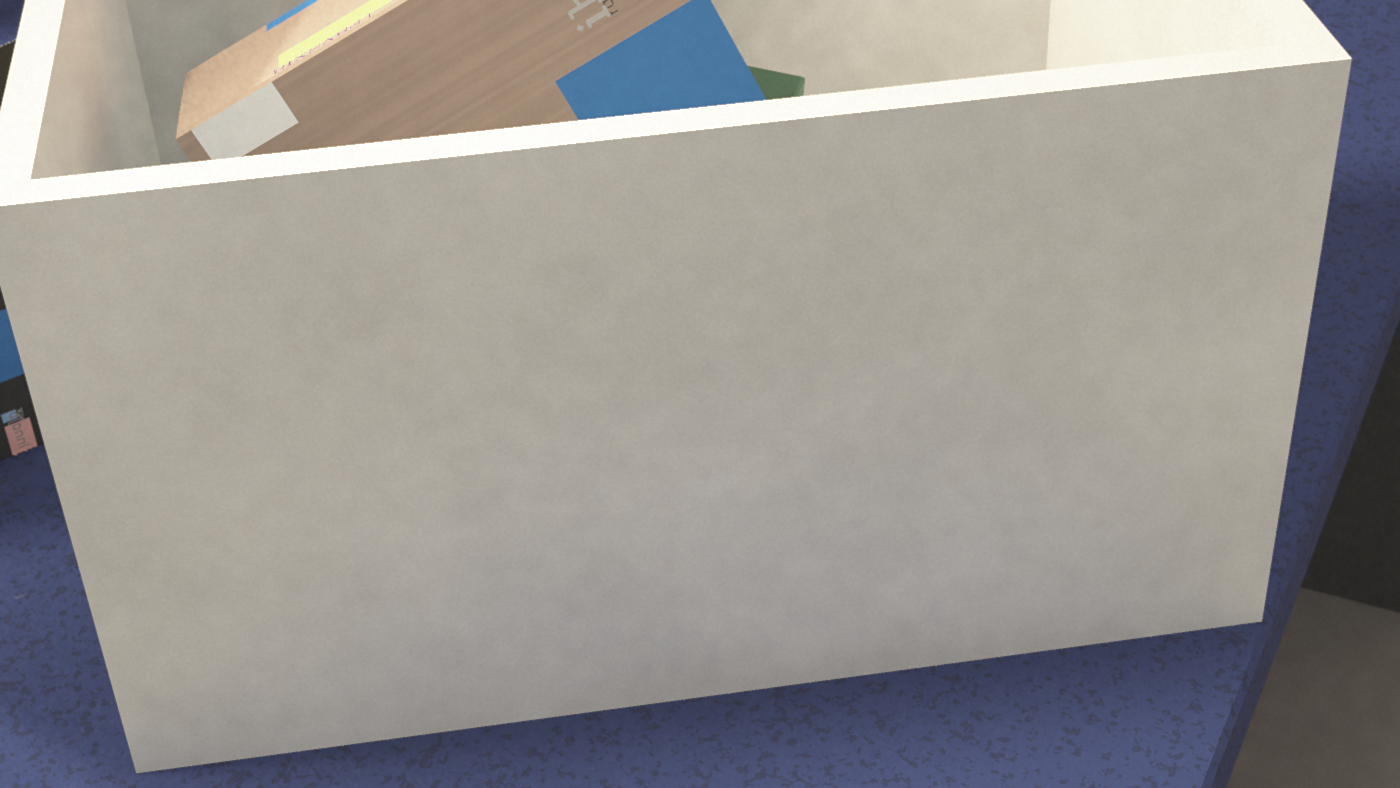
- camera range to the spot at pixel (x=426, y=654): 54.4 centimeters
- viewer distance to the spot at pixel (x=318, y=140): 53.7 centimeters
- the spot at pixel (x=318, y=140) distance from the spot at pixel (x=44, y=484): 17.8 centimeters
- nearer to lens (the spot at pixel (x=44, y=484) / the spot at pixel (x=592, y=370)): the spot at pixel (x=592, y=370)
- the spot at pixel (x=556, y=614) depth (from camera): 54.2 centimeters
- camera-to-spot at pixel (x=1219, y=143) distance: 48.8 centimeters
